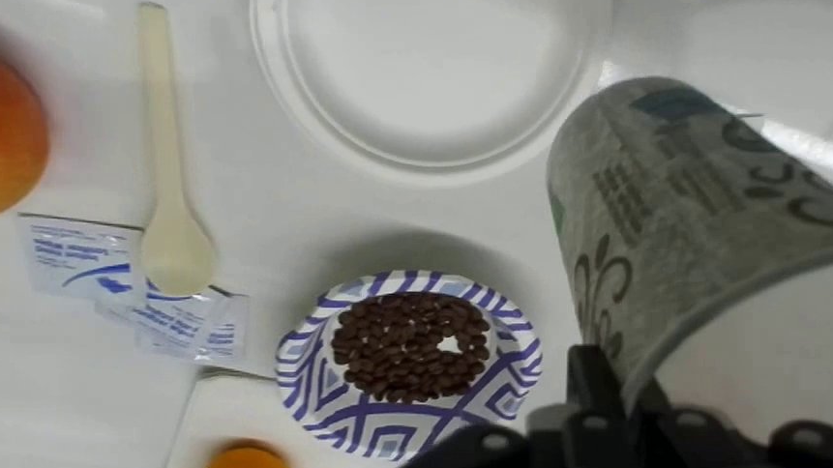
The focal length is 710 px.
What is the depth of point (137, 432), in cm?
45.7
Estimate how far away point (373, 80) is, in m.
0.320
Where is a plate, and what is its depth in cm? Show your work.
Position in the image: (434, 53)
Edge pixels: (263, 67), (588, 67)
Size in pixels = 588 - 263 = 325 px
Actual size ≈ 14.2 cm
Distance from the camera = focal length * actual size / size in pixels = 710 * 14.2 / 325 = 31.0 cm
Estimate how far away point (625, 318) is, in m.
0.150
